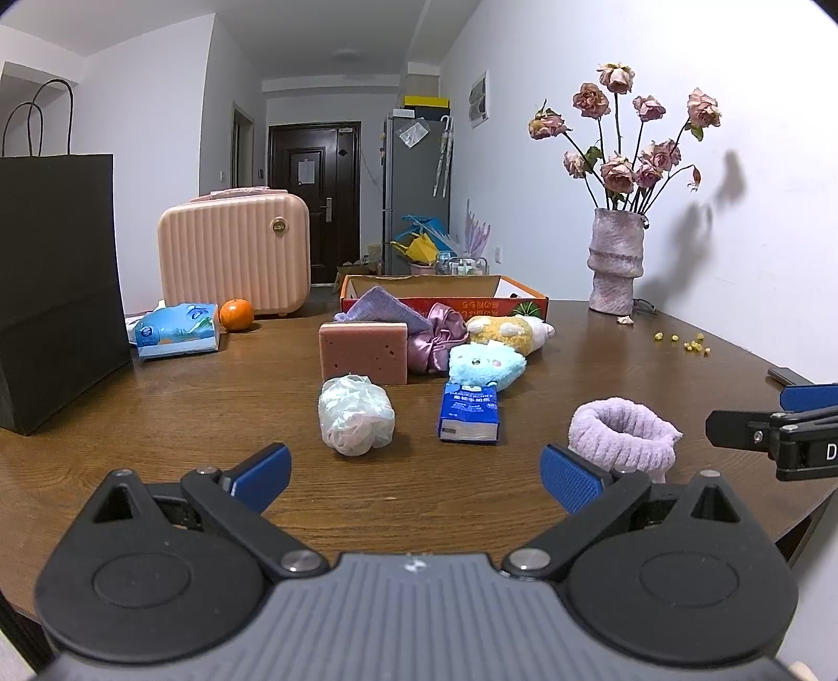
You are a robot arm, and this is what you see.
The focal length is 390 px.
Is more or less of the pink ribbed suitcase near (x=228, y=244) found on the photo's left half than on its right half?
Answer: More
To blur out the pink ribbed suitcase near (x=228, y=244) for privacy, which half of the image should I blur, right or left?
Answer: Left
